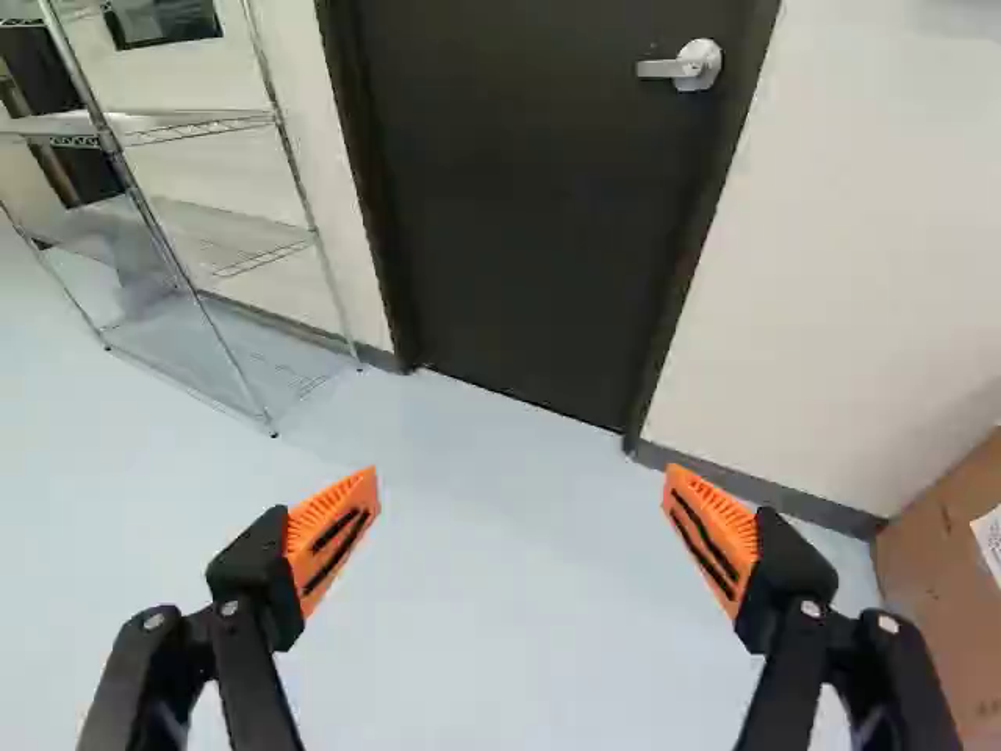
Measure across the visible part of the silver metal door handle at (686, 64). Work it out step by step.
Actual size ≈ 15.2 cm
Opposite edges: (637, 64), (721, 64)
Size in pixels = 721 − 637 = 84 px
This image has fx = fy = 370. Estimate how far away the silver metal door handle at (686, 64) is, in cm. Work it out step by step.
Depth = focal length × actual size / size in pixels = 370 × 15.2 / 84 = 67.0 cm
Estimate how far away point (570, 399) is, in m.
1.32
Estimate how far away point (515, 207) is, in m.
1.02
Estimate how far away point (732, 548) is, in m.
0.12
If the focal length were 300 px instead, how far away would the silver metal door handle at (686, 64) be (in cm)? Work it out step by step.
Depth = focal length × actual size / size in pixels = 300 × 15.2 / 84 = 54.3 cm
